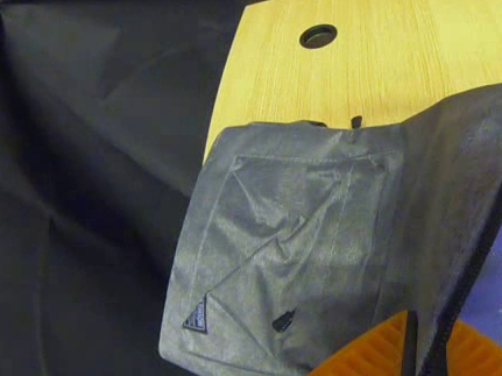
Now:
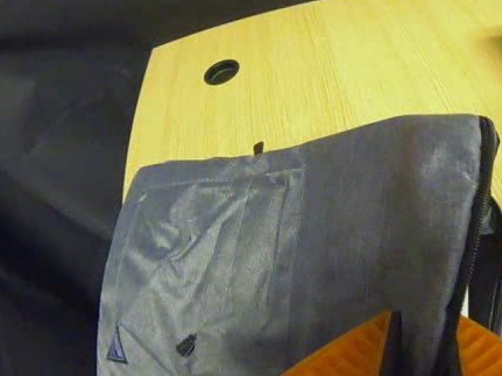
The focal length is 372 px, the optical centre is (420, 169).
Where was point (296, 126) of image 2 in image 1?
[394, 100]
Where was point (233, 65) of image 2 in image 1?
[330, 31]
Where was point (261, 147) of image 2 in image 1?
[359, 121]
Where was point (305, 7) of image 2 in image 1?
out of view
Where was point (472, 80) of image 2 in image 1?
out of view
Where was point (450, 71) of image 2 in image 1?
out of view
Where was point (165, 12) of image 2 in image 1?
out of view
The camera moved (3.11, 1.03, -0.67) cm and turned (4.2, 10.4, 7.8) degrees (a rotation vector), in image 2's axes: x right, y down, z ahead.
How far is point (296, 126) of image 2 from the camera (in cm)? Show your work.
Match in image 1: (394, 100)
Lens distortion: too large to triangulate
Depth ≈ 40.9 cm
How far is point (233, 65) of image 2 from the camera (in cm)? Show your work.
Match in image 1: (330, 31)
Lens distortion: too large to triangulate
Depth ≈ 46.0 cm
